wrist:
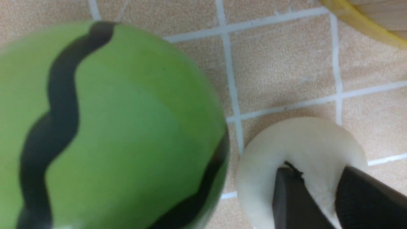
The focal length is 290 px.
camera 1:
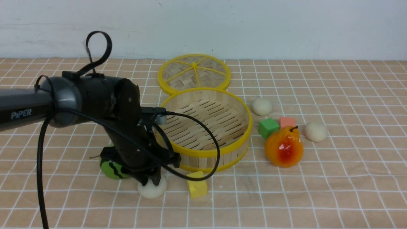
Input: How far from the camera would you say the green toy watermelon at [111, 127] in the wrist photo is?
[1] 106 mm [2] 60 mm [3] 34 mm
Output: 2
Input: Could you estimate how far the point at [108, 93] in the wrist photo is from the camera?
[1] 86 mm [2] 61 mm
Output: 2
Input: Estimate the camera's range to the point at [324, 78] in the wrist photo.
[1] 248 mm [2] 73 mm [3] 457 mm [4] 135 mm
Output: 4
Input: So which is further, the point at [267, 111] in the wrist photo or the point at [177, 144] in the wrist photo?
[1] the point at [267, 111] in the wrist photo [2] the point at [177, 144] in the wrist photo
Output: 1
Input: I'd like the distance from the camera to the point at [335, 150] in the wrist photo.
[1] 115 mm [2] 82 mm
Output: 1
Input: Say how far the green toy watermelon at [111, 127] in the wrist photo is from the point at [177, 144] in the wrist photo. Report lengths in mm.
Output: 15 mm.
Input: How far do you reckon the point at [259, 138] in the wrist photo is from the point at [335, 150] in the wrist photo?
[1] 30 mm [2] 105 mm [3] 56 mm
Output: 1
